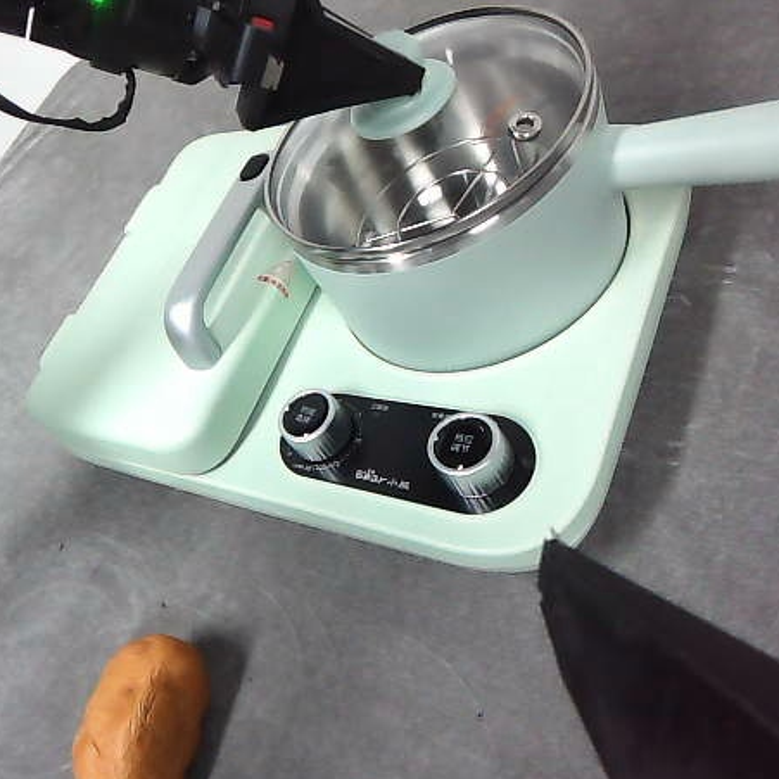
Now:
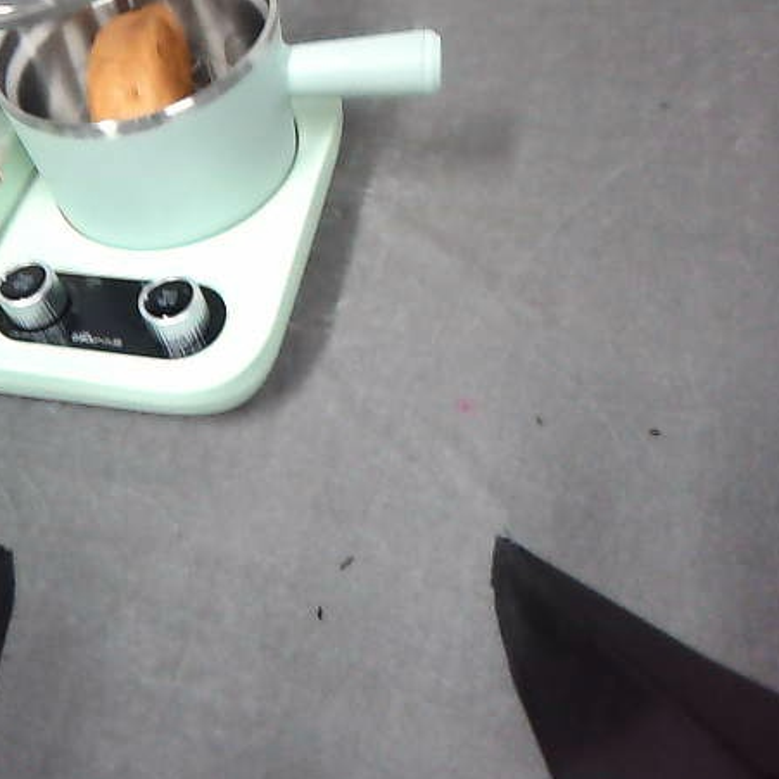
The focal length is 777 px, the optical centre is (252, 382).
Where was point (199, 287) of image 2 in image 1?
[501, 427]
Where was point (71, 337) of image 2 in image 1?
[355, 475]
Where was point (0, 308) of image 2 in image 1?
[284, 440]
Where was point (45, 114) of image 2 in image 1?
[324, 237]
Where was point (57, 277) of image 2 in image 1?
[342, 404]
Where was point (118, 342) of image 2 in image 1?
[406, 485]
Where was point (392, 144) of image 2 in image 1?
[763, 203]
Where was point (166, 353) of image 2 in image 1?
[462, 504]
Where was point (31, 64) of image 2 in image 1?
[308, 187]
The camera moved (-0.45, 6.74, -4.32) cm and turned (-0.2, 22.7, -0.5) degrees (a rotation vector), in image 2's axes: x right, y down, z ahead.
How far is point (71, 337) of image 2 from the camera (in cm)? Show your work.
In image 1: (355, 475)
Lens distortion: small
Without the rotation = (355, 475) rotated by (0.2, -22.7, 0.5) degrees = (41, 474)
Disparity in y = 474 - 337 = 137 px
Pixels from centre = 474 - 382 = 92 px
Depth = (focal length × move down - pixels from centre × move ahead) / disparity = (777 × 6.74 - 92 × (-4.32)) / 137 = (5236.98 - (-397.44)) / 137 = 5634.42 / 137 = 41.1 cm
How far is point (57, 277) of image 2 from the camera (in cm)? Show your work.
In image 1: (342, 404)
Lens distortion: small
Without the rotation = (342, 404) rotated by (0.2, -22.7, 0.5) degrees = (28, 401)
Disparity in y = 401 - 277 = 124 px
Pixels from centre = 401 - 382 = 19 px
Depth = (focal length × move down - pixels from centre × move ahead) / disparity = (777 × 6.74 - 19 × (-4.32)) / 124 = (5236.98 - (-82.08)) / 124 = 5319.06 / 124 = 42.9 cm
